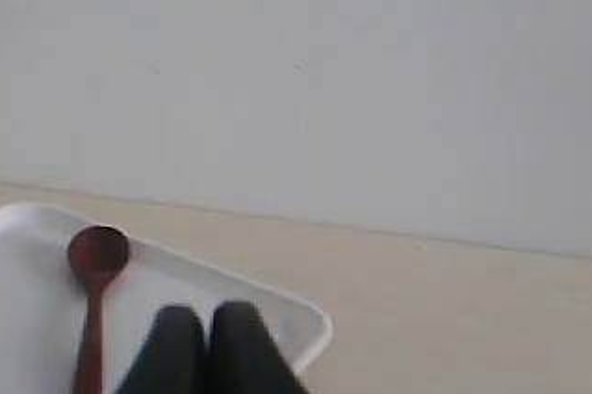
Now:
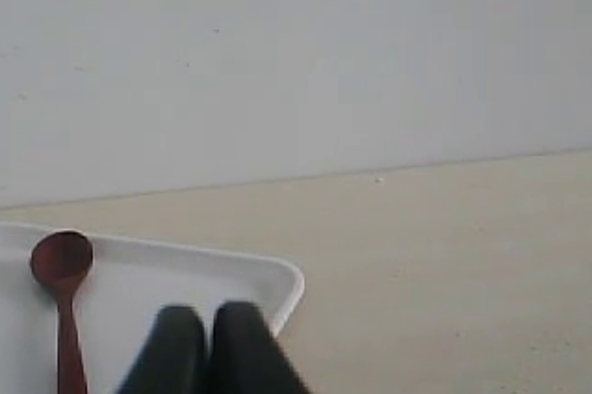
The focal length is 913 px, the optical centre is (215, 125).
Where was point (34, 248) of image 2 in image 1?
[74, 236]
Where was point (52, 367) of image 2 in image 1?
[72, 357]
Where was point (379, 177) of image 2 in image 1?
[424, 243]
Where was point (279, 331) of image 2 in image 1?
[302, 369]
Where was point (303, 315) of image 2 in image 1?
[328, 362]
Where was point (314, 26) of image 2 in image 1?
[393, 81]
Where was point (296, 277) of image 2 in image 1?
[324, 323]
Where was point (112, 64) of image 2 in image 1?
[187, 73]
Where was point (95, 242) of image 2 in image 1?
[133, 244]
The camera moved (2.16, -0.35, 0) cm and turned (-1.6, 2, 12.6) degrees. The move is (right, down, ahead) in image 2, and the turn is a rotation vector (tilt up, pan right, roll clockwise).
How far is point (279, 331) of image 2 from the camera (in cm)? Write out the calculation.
Match in image 1: (302, 369)
Lens distortion: small
Corrected for the turn = (302, 369) rotated by (1.6, -2, -12.6) degrees = (317, 320)
Shift in x = 317 − 279 = 38 px
Pixels from centre = 317 − 215 = 102 px
Depth = (focal length × move right − pixels from centre × move ahead) ÷ shift = (913 × 2.16 − 102 × 0) ÷ 38 = (1972.08 − 0) ÷ 38 = 1972.08 ÷ 38 = 51.9 cm
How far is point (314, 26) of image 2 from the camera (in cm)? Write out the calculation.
Match in image 1: (393, 81)
Lens distortion: small
Corrected for the turn = (393, 81) rotated by (1.6, -2, -12.6) degrees = (344, 22)
Shift in x = 344 − 314 = 30 px
Pixels from centre = 344 − 215 = 129 px
Depth = (focal length × move right − pixels from centre × move ahead) ÷ shift = (913 × 2.16 − 129 × 0) ÷ 30 = (1972.08 − 0) ÷ 30 = 1972.08 ÷ 30 = 65.7 cm
